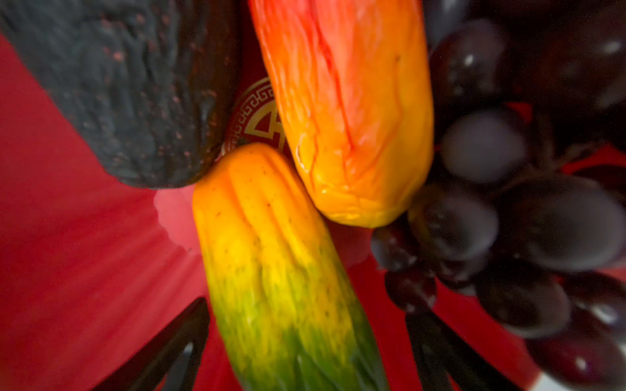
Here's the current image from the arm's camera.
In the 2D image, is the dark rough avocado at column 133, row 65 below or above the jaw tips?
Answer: above
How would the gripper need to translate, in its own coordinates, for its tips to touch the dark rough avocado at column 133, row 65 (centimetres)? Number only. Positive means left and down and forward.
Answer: (3.5, -8.9, -1.3)
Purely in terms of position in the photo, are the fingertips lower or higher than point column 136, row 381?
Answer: higher
